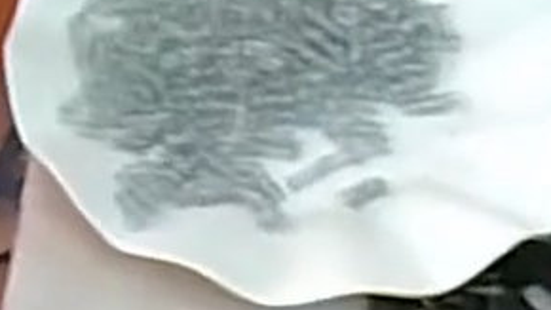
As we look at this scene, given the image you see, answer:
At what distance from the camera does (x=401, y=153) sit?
1.374ft

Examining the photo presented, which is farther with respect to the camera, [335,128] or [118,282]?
[335,128]

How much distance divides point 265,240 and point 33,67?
9.3 cm

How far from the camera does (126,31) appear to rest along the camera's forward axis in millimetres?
429

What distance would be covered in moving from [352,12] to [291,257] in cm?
10.1

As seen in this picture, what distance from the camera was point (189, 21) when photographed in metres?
0.43

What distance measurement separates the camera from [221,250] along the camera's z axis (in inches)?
15.00

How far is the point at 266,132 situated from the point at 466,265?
0.258ft

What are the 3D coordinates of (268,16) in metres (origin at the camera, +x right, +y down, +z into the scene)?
(-0.002, -0.046, 0.441)

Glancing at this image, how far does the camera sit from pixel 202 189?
398mm

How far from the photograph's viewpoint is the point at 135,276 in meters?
0.39

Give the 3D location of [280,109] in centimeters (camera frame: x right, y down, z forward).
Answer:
(0.1, -1.5, 42.4)

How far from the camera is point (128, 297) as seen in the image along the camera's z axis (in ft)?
1.26

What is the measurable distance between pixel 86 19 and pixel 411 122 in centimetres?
11.1

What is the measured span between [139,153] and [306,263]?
0.203 ft

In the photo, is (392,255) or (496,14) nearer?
(392,255)

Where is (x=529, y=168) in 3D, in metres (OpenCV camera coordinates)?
(0.076, 0.004, 0.407)

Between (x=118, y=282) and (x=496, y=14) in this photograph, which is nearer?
(x=118, y=282)

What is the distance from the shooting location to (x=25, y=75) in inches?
16.04

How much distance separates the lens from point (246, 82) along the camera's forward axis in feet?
1.39

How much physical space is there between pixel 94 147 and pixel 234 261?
57 millimetres
